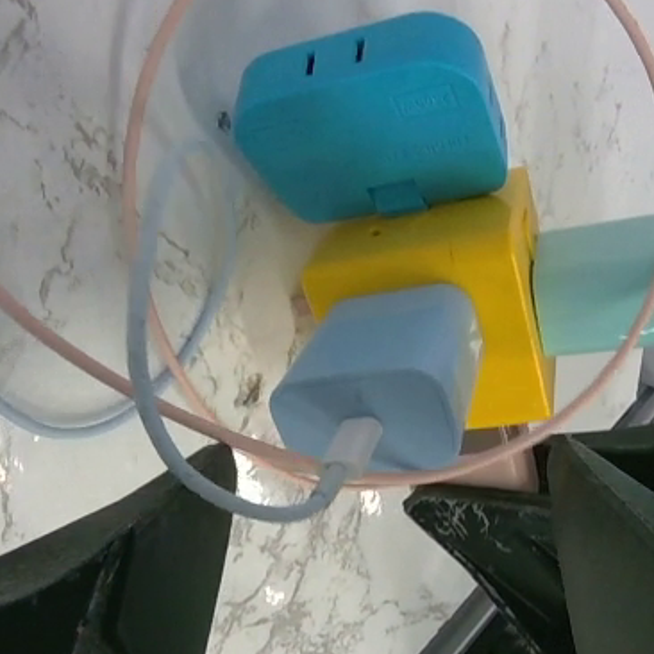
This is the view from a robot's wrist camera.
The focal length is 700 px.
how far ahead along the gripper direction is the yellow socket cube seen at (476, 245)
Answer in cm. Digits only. 5.6
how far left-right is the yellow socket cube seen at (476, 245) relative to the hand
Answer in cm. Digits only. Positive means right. +2.2
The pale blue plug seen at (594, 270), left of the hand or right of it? right
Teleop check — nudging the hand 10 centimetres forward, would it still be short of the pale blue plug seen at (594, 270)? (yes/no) no
